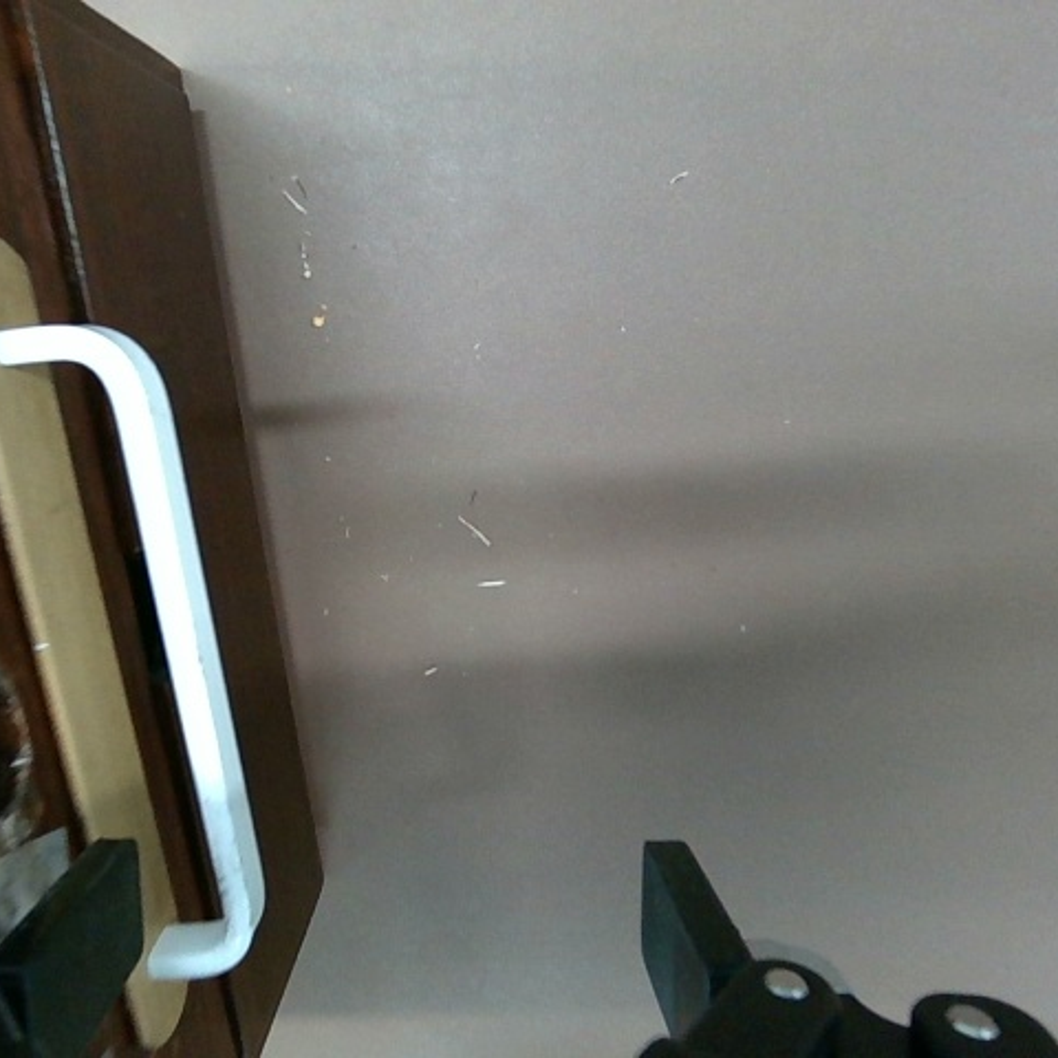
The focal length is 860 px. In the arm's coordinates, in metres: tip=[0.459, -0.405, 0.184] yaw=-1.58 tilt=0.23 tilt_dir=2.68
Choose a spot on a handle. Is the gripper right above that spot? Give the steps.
Handle: at (190, 948)
Spot straight below the gripper: (468, 553)
Offset right in the picture ≈ -0.055 m
Offset up in the picture ≈ -0.046 m
Picture right, in the arm's axes = (cos(yaw), sin(yaw)) = (cos(-1.58), sin(-1.58)) = (-0.009, -1.000)
Picture up, in the arm's axes = (-sin(yaw), cos(yaw)) = (1.000, -0.009)
Move = offset right · picture right + offset up · picture up = -0.055 · (-0.009, -1.000) + (-0.046) · (1.000, -0.009) = (-0.046, 0.055) m
Goal = tip + move = (0.459, -0.405) + (-0.046, 0.055) = (0.413, -0.350) m
Distance to move = √((-0.046)² + 0.055²) = 0.072 m
Lined up (within 0.02 m)? 0.072 ≥ 0.02, so no
